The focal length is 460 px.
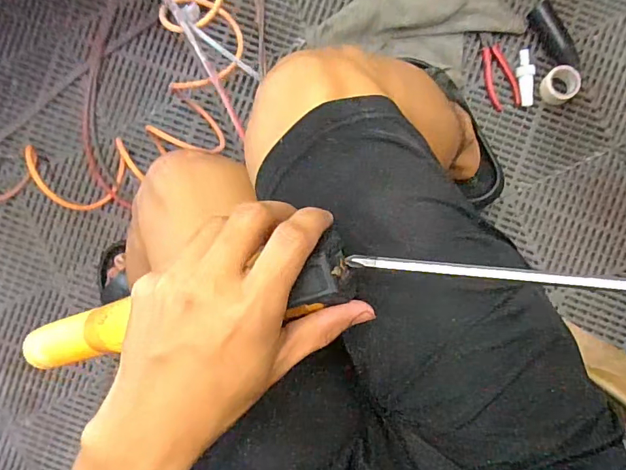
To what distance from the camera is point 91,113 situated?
0.868 m

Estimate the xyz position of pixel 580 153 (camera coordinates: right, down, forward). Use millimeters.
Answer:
(465, -142, 764)

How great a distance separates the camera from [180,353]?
8.80 inches

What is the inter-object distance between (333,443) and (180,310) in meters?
0.191

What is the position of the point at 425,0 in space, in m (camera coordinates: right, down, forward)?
(0.186, -0.383, 0.758)

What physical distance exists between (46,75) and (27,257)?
1.063 feet

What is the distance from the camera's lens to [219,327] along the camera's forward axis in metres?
0.218

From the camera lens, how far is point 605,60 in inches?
29.91

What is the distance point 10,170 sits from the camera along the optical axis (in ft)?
2.865

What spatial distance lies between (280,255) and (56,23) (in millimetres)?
876

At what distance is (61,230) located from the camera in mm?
866

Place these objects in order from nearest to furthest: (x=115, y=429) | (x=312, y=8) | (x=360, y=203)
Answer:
(x=115, y=429) < (x=360, y=203) < (x=312, y=8)

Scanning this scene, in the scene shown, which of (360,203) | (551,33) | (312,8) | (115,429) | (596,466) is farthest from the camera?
(312,8)

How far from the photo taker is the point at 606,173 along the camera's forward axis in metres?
0.756

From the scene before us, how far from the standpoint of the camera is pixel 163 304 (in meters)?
0.228

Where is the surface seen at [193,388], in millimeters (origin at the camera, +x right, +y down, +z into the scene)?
(-55, 73, 222)

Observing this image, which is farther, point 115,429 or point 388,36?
point 388,36

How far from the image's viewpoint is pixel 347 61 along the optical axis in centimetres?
30.8

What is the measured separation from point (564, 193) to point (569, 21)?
0.297m

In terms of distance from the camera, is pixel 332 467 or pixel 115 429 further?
pixel 332 467

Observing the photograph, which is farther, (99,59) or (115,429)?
(99,59)

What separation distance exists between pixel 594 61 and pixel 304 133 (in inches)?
28.41

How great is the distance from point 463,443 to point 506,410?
4.0cm
